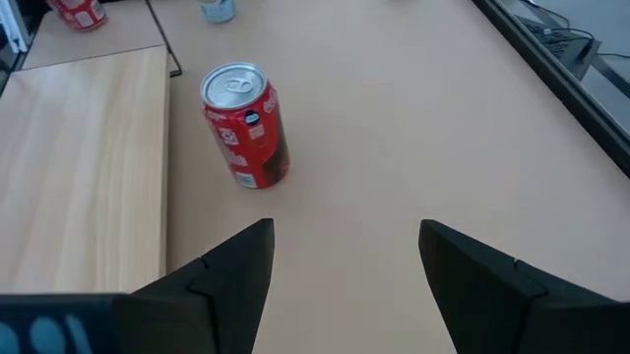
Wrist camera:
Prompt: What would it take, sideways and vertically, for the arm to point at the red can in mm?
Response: 67 mm to the left, 6 mm up

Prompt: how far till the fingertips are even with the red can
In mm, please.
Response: 156 mm

